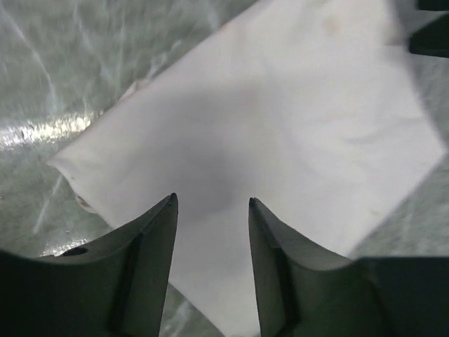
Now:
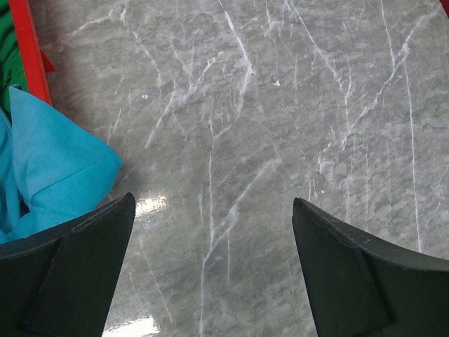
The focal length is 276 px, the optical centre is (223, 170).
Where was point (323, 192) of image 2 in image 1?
hidden
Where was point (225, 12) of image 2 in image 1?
out of view
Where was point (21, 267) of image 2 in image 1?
on the gripper
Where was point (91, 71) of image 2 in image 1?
out of view
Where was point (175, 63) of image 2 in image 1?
[86, 62]
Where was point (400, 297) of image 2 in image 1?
on the gripper
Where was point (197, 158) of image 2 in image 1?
hidden
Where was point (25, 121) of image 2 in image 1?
out of view
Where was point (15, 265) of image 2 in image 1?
on the gripper
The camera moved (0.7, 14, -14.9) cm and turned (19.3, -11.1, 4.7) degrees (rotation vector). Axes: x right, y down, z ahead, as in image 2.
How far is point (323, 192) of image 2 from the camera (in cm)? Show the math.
Match in image 1: hidden, so can't triangulate
Estimated depth ≈ 35.4 cm
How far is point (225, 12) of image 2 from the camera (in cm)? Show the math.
Match in image 1: out of view, so can't triangulate
Estimated depth ≈ 38.7 cm
